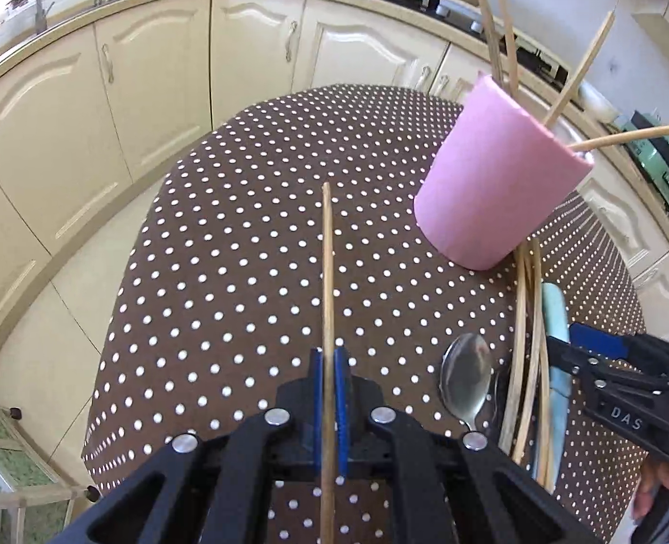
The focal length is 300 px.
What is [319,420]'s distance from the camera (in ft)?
0.258

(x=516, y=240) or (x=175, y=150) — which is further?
(x=175, y=150)

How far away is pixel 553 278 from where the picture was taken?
0.707ft

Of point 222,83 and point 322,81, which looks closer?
point 322,81

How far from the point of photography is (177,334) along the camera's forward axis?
0.130 metres

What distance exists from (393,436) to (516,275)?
0.619ft

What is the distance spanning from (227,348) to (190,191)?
0.109 metres

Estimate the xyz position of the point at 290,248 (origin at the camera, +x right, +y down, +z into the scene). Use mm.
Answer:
(-25, -14, 167)

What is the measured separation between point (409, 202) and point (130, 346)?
0.664 feet

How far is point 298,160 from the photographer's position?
0.208m

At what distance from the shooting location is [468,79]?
1.765ft

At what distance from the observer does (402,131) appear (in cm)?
26.5

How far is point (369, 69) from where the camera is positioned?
650 millimetres

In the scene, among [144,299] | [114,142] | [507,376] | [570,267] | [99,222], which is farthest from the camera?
[99,222]

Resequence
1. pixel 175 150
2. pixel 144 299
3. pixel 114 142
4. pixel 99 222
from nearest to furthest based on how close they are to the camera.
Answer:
pixel 144 299, pixel 114 142, pixel 99 222, pixel 175 150

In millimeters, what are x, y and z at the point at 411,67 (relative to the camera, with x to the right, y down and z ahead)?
(193, -507, 590)

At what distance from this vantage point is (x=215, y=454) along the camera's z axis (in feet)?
0.213

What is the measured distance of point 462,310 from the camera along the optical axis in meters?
0.173

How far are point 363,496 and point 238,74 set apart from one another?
3.785 feet

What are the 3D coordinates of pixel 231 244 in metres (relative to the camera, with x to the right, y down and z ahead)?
(-0.058, -0.016, 0.160)

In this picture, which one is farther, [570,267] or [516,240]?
[570,267]

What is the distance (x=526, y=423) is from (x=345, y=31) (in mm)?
855

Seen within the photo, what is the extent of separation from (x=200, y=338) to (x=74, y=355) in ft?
3.044
